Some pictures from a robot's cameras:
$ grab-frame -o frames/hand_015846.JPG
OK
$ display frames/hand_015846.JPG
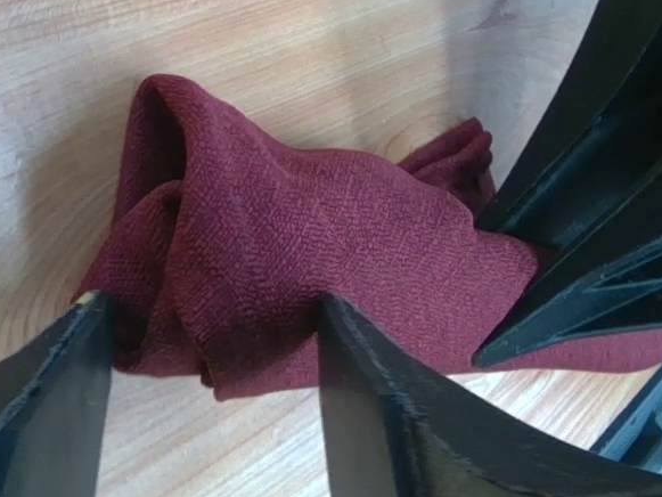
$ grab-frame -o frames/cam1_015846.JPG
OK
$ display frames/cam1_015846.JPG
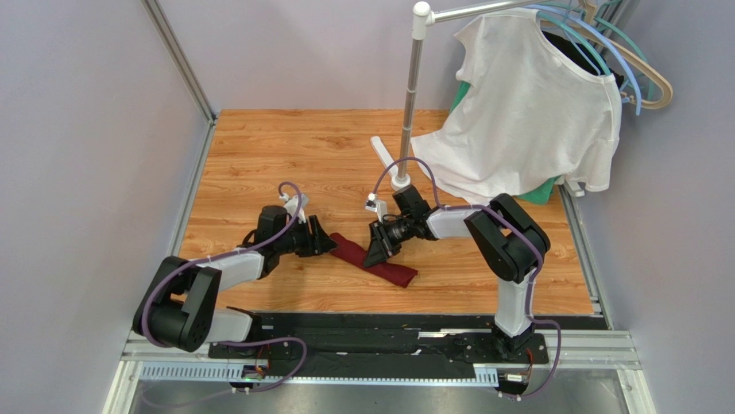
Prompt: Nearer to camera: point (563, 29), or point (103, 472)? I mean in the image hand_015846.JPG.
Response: point (103, 472)

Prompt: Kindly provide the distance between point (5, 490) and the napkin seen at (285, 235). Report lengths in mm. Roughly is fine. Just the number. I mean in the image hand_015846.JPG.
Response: 84

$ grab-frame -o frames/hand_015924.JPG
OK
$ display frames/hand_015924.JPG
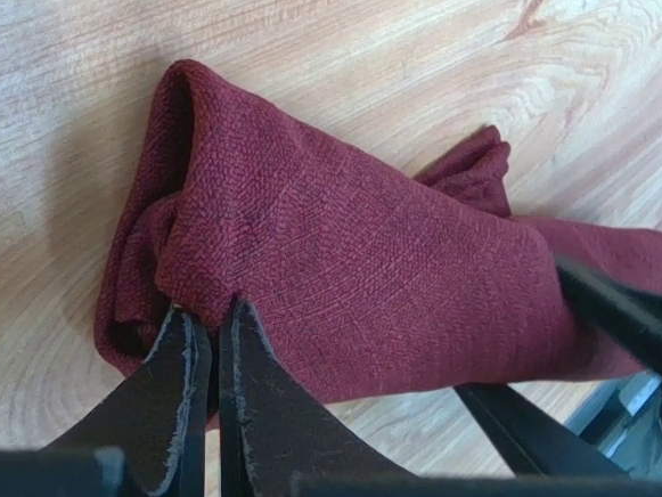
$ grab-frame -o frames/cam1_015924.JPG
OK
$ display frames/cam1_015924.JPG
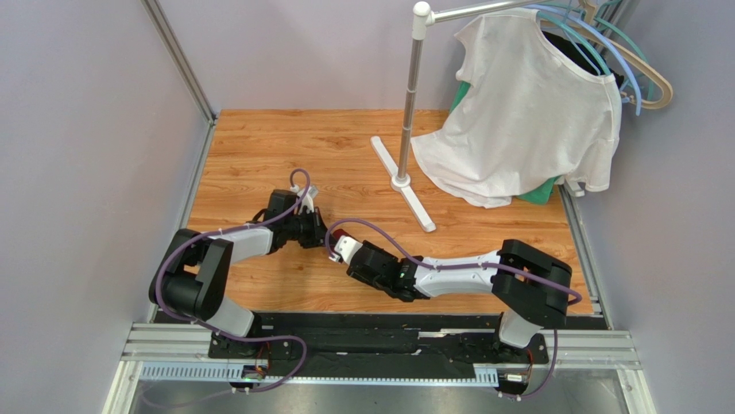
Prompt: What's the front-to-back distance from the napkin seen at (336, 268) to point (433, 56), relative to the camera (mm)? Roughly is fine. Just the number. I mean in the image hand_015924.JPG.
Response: 46

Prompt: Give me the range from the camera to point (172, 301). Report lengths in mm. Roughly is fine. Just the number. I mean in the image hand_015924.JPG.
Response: 137

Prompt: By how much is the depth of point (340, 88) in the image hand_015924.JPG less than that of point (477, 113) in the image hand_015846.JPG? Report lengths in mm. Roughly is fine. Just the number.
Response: 74

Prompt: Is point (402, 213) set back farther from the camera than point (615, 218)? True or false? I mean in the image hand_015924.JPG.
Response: false

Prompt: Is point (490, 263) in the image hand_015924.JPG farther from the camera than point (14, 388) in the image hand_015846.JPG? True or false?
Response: true

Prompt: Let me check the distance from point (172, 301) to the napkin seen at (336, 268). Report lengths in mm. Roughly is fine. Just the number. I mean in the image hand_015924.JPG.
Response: 42

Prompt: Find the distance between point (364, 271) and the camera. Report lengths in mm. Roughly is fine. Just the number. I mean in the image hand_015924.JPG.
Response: 172

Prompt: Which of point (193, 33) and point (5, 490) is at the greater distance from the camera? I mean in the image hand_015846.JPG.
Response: point (193, 33)

